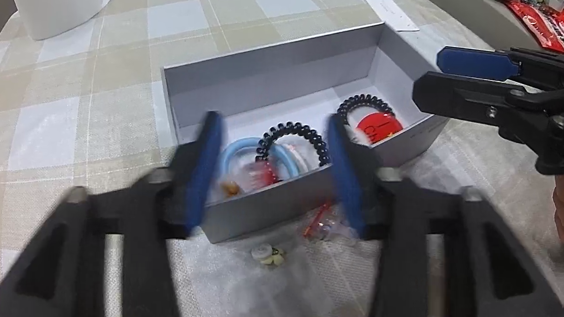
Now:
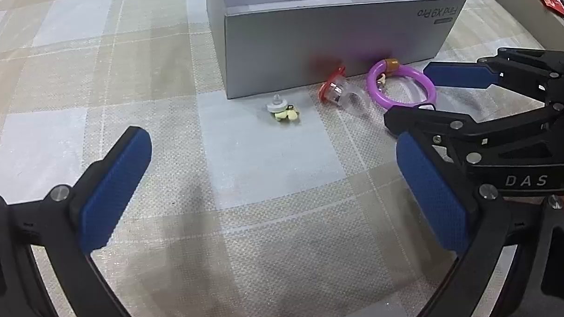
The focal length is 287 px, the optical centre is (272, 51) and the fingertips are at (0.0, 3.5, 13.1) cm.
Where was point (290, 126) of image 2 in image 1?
[277, 268]
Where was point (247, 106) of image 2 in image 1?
[232, 250]
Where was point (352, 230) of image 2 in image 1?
out of view
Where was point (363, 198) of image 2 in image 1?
out of view
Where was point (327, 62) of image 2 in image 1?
[312, 201]
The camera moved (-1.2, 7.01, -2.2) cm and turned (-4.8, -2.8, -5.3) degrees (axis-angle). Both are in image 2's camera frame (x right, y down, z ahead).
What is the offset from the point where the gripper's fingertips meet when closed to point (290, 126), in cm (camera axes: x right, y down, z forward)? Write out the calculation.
In image 1: (277, 268)
Lens distortion: too large to triangulate
Depth by eye ≈ 16.4 cm
Right of the camera = (x − centre x) × depth / focal length = (290 − 272) × 16.4 / 287 = 1.0 cm
Down from the camera = (y − centre y) × depth / focal length = (126 − 51) × 16.4 / 287 = 4.3 cm
From the fingertips = (right, down, depth) − fingertips = (1.0, 4.3, 16.4) − (0.0, 3.5, 13.1) = (1.0, 0.8, 3.3) cm
Between the fingers? no
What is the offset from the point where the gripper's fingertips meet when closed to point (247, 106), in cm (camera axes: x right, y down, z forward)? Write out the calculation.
In image 1: (232, 250)
Lens distortion: too large to triangulate
Depth by eye ≈ 17.2 cm
Right of the camera = (x − centre x) × depth / focal length = (247 − 272) × 17.2 / 287 = -1.5 cm
Down from the camera = (y − centre y) × depth / focal length = (106 − 51) × 17.2 / 287 = 3.3 cm
From the fingertips = (right, down, depth) − fingertips = (-1.5, 3.3, 17.2) − (0.0, 3.5, 13.1) = (-1.5, -0.2, 4.1) cm
Between the fingers? no
